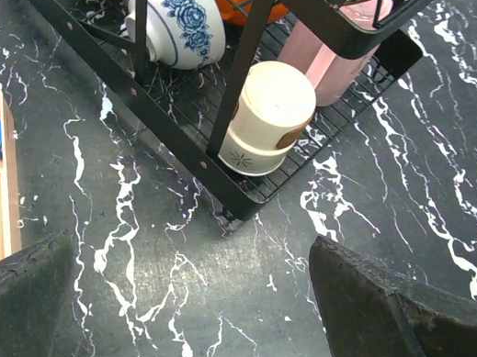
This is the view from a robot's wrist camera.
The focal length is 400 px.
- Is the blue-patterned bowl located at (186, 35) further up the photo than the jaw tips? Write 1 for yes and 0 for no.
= 1
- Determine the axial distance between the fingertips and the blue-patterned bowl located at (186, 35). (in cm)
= 25.7
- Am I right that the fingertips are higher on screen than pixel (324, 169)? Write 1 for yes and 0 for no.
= 0
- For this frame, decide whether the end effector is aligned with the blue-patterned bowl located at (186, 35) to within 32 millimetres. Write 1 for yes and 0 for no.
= 0
